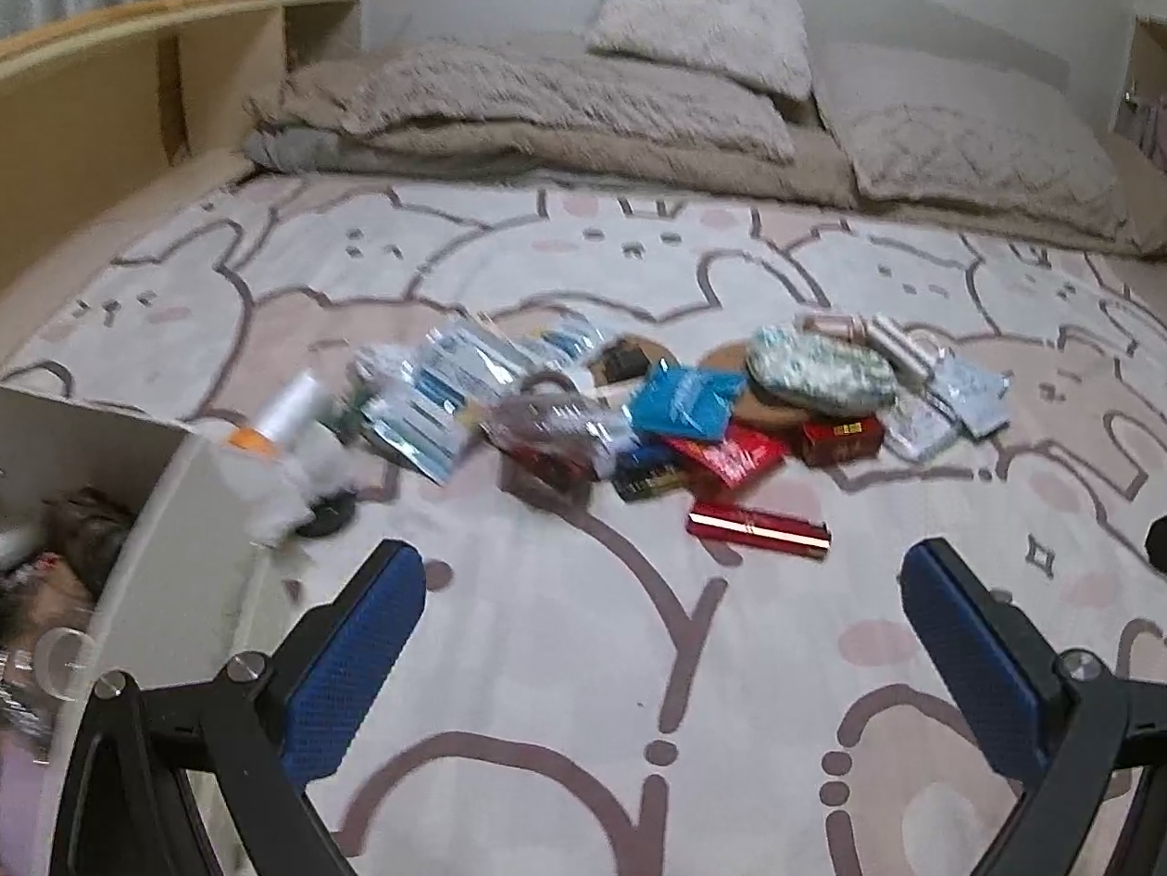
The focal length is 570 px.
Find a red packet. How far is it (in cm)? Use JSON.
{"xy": [712, 522], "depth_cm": 30.6}
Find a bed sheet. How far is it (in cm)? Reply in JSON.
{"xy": [630, 731], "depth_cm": 20.6}
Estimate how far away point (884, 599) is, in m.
0.271
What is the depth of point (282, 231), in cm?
53.4
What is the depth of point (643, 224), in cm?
65.2
